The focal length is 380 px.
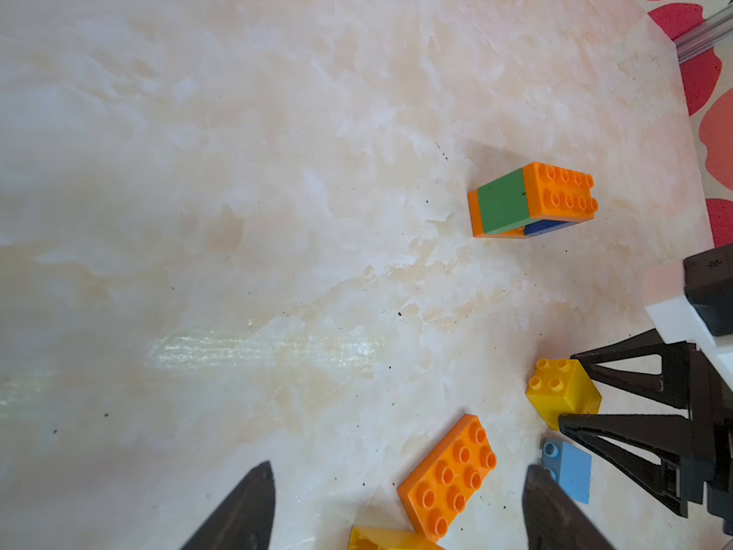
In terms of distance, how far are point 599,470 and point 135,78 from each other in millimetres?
400

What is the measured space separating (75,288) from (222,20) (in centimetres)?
13.8

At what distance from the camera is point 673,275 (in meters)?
0.166

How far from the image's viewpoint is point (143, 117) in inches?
6.82

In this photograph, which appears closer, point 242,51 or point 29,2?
point 29,2

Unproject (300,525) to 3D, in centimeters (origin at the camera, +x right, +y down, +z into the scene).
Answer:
(-2.9, 10.6, 18.1)

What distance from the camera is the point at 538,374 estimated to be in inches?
10.89

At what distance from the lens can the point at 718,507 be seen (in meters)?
0.182

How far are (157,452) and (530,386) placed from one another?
0.231m

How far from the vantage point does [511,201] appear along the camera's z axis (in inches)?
9.55

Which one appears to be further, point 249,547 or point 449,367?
point 449,367

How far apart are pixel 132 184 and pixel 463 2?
11.49 inches

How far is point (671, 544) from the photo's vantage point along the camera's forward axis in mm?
353

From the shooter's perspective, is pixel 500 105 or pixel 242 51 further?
pixel 500 105

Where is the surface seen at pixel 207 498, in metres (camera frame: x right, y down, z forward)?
(-0.063, 0.084, 0.164)

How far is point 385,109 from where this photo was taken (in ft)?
0.810

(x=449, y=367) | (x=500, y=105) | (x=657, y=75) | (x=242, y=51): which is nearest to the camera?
(x=242, y=51)

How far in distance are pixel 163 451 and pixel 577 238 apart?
1.155 ft

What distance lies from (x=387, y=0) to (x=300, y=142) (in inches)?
5.33

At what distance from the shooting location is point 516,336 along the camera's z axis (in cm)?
27.9

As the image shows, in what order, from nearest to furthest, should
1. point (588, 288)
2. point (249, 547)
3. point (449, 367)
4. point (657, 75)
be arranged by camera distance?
point (249, 547), point (449, 367), point (588, 288), point (657, 75)

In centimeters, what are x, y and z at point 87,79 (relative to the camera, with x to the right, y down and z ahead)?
(-11.2, -7.5, 16.4)

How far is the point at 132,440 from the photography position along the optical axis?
0.154 meters
